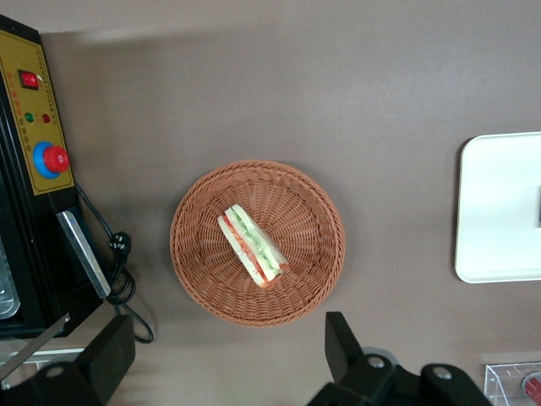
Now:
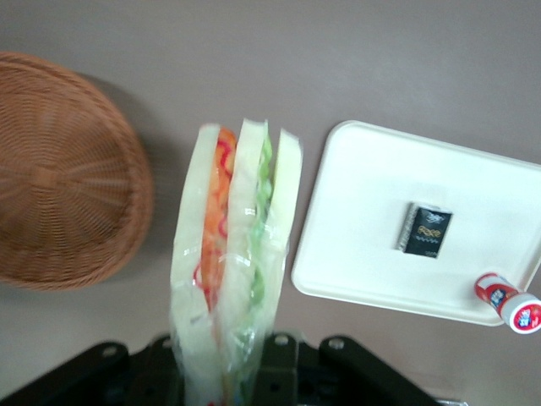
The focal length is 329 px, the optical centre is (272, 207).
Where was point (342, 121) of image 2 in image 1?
[469, 139]
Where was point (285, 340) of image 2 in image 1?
on the gripper
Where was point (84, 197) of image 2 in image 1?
[285, 248]
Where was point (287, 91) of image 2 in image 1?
[420, 129]
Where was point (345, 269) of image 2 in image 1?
[499, 255]
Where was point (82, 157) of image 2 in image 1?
[280, 219]
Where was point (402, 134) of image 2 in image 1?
[521, 134]
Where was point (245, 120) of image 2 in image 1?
[392, 159]
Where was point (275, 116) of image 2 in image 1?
[414, 150]
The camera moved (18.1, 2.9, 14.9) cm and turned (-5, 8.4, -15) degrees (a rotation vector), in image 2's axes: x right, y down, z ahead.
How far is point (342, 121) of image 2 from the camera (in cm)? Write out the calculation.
Match in image 1: (469, 139)
Lens distortion: small
Without the rotation = (469, 139) rotated by (5, -8.4, 15) degrees = (425, 160)
Parallax in x = 425 - 342 = 83 px
Pixels from centre = 425 - 272 = 153 px
Depth = (focal length · move right - pixels from centre · move ahead) / parallax = (329 · 18.1 - 153 · 14.9) / 83 = (5954.9 - 2279.7) / 83 = 3675.2 / 83 = 44.3 cm
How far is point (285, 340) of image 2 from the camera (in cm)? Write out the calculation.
Match in image 1: it moves with the camera, so can't triangulate
Depth by eye ≈ 11.5 cm
